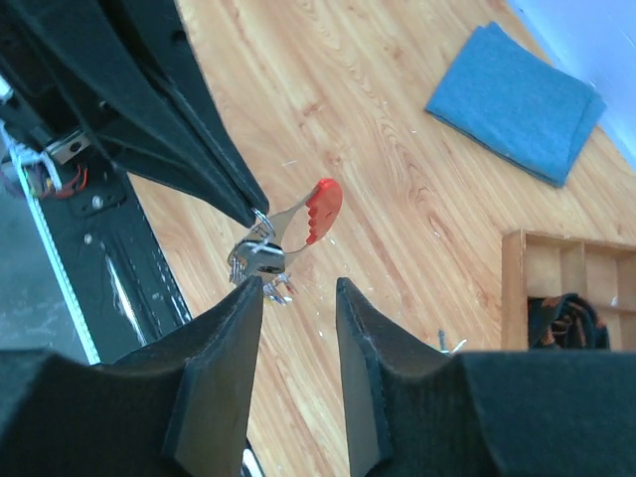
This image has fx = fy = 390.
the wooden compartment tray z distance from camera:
0.552 meters
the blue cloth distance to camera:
0.608 meters
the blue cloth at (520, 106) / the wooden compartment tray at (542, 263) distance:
0.251 meters
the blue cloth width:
0.240 meters
